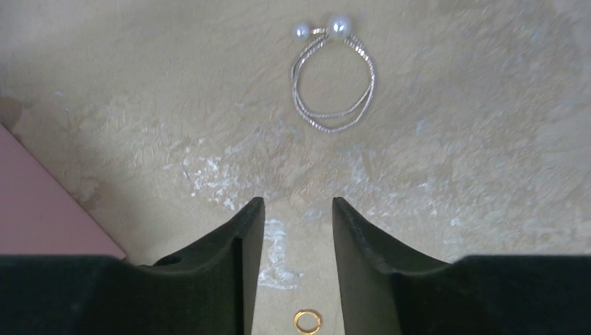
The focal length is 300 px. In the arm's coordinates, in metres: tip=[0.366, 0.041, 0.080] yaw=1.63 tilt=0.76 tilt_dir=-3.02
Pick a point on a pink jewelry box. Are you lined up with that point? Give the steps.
Pink jewelry box: at (48, 227)
Where the gripper would land if lowered straight down: (304, 180)
Gap right in the picture ~ -0.168 m
Gap up in the picture ~ -0.028 m
Picture right, in the arm's axes = (cos(yaw), sin(yaw)) = (cos(1.63), sin(1.63)) = (-0.059, 0.998)
Picture up, in the arm's axes = (-sin(yaw), cos(yaw)) = (-0.998, -0.059)
Move = gap right * picture right + gap up * picture up = -0.168 * (-0.059, 0.998) + (-0.028) * (-0.998, -0.059) = (0.038, -0.166) m
Goal = tip + move = (0.366, 0.041) + (0.038, -0.166) = (0.404, -0.125) m
Length of the move = sqrt(0.038**2 + (-0.166)**2) = 0.170 m
Lined up (within 0.02 m)? 0.170 >= 0.02, so no
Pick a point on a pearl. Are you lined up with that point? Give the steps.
Pearl: at (339, 24)
Where the gripper would land if lowered straight down: (304, 180)
Gap right in the picture ~ 0.023 m
Gap up in the picture ~ 0.104 m
Picture right, in the arm's axes = (cos(yaw), sin(yaw)) = (cos(1.63), sin(1.63)) = (-0.059, 0.998)
Picture up, in the arm's axes = (-sin(yaw), cos(yaw)) = (-0.998, -0.059)
Move = gap right * picture right + gap up * picture up = 0.023 * (-0.059, 0.998) + 0.104 * (-0.998, -0.059) = (-0.105, 0.017) m
Goal = tip + move = (0.366, 0.041) + (-0.105, 0.017) = (0.261, 0.058) m
Length of the move = sqrt((-0.105)**2 + 0.017**2) = 0.106 m
Lined up (within 0.02 m)? 0.106 >= 0.02, so no
